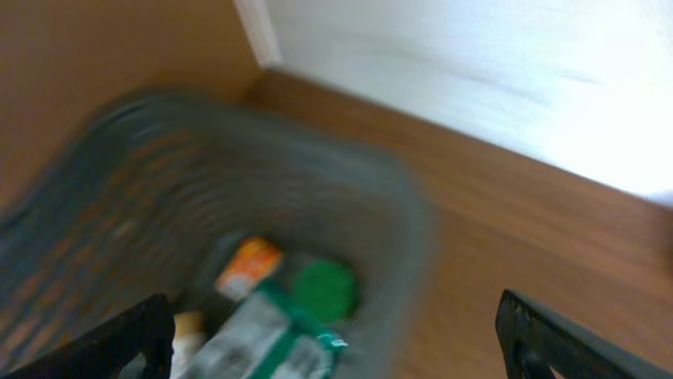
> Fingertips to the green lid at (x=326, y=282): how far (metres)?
approximately 0.298 m
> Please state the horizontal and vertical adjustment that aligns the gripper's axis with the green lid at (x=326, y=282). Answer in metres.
left by 0.012 m and down by 0.190 m
